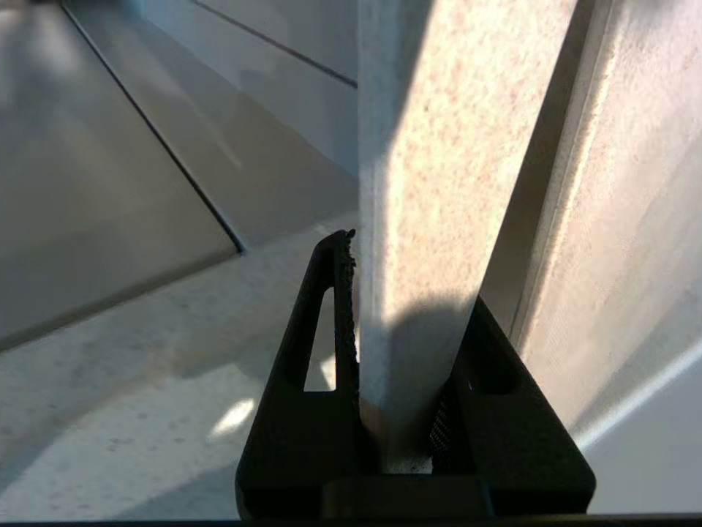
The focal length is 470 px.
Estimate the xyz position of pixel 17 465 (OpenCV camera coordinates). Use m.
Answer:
(-0.093, 0.056, 0.127)

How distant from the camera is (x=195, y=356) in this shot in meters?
0.14

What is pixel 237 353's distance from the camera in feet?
0.49

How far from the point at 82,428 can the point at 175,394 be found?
0.088ft

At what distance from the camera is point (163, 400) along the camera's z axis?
0.472ft

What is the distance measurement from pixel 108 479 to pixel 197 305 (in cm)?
6.4

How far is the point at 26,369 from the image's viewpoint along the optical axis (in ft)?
0.45

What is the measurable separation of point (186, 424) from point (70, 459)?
3.5 centimetres

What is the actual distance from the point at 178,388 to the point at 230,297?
3.3cm

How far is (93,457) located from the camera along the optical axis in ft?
0.46

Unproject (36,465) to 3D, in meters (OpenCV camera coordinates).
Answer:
(-0.090, 0.058, 0.131)

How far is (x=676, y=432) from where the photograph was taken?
351 millimetres

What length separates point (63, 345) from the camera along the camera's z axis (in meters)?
0.14

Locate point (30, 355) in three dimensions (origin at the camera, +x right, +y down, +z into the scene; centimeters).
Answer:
(-9.9, 2.8, 14.1)

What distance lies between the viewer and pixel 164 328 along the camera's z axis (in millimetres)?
148

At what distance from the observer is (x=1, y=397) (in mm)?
132
